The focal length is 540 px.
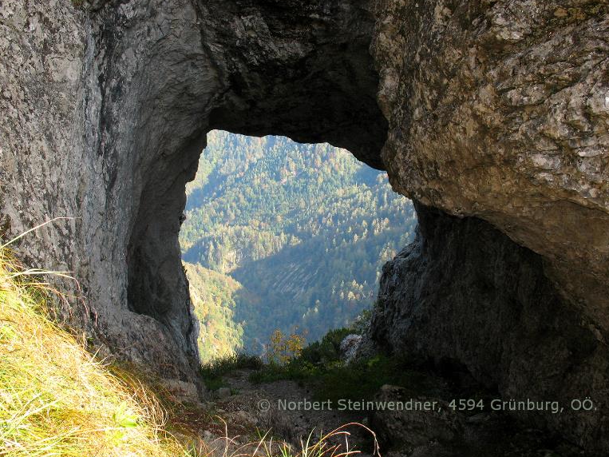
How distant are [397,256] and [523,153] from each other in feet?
43.8

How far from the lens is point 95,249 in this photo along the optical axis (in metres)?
8.57

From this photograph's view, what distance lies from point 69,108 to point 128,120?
207 centimetres

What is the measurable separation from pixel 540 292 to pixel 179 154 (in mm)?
9793

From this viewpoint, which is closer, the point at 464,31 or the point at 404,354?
the point at 464,31

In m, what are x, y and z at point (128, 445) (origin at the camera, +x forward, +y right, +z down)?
(4.24, -1.40, 1.73)

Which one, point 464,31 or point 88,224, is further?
point 88,224

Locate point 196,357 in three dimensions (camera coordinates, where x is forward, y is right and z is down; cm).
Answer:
(1848, -373, 446)

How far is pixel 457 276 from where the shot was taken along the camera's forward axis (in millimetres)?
13232

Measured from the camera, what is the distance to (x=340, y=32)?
38.7 feet

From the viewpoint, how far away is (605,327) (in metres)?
7.73

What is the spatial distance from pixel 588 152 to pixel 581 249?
1.64 metres

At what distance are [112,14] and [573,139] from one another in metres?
7.52

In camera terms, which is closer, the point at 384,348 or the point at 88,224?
the point at 88,224

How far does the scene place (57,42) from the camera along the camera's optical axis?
25.4 ft

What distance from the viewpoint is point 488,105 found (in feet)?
21.7

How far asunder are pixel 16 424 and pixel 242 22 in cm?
983

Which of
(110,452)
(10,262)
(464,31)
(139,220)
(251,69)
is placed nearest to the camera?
(110,452)

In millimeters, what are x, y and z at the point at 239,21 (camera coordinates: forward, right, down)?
(11489, -1402, -4416)

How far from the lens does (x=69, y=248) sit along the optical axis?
7490 millimetres

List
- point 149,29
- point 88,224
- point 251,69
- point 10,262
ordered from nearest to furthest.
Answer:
point 10,262 → point 88,224 → point 149,29 → point 251,69

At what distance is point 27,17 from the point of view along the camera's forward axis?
7337 millimetres

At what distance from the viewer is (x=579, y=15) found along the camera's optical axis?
6.00m
